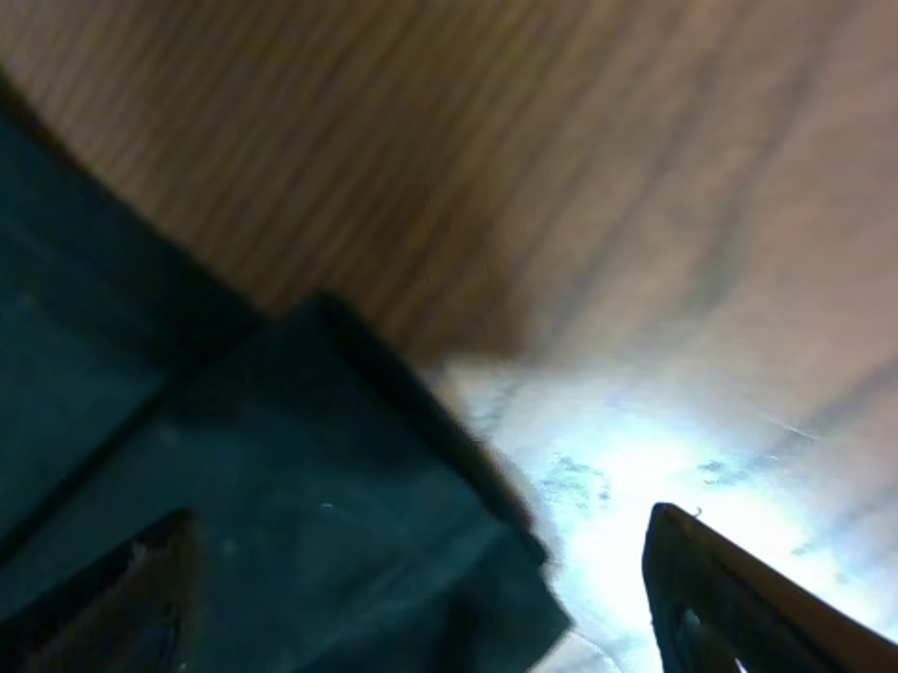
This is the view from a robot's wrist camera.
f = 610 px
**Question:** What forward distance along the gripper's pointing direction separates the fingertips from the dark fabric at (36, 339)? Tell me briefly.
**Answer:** About 5.4 cm along the axis.

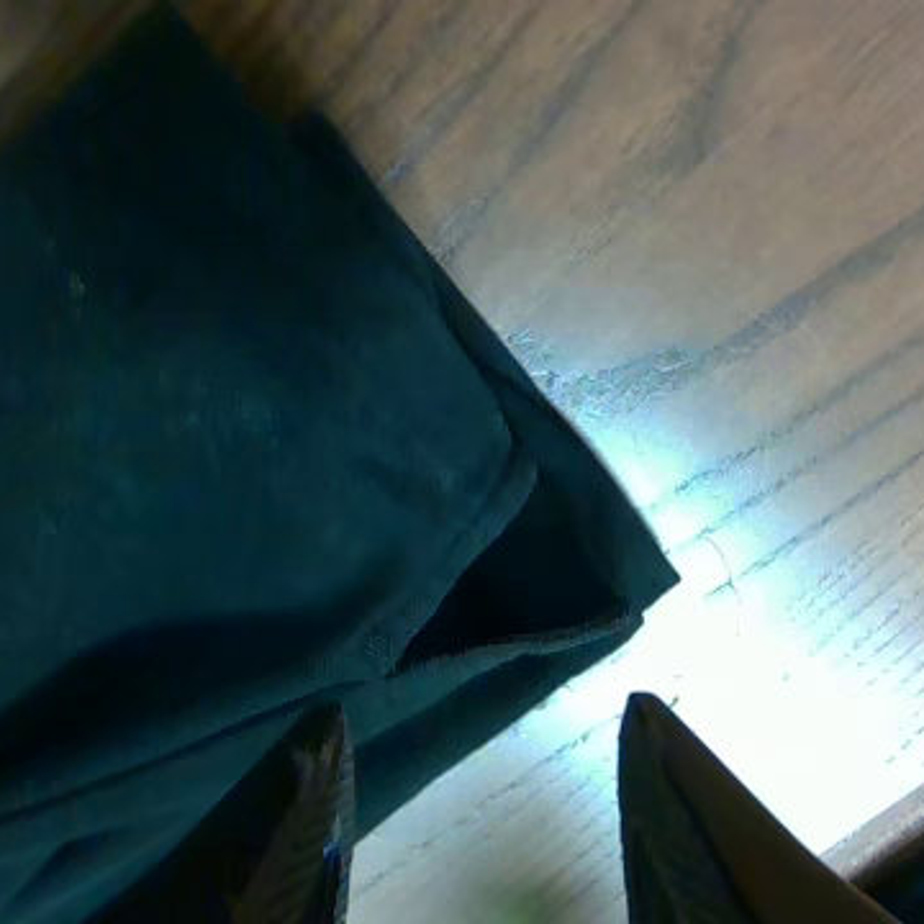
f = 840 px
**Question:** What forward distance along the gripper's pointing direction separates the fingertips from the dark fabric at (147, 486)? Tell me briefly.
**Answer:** About 7.0 cm along the axis.

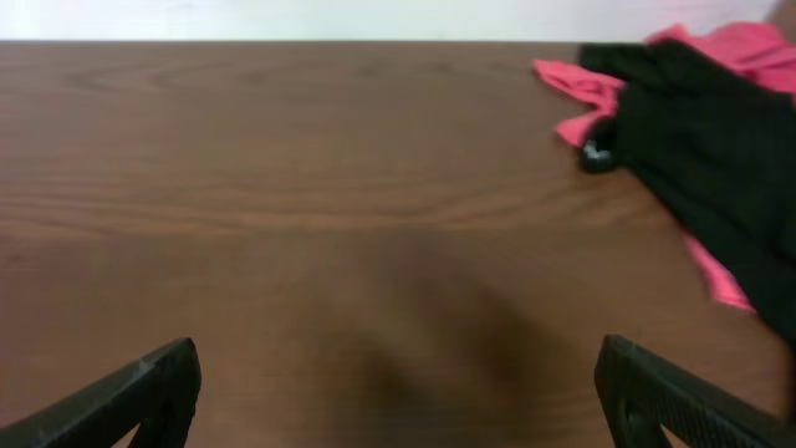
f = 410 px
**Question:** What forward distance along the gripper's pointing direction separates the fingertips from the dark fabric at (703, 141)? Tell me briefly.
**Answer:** About 27.1 cm along the axis.

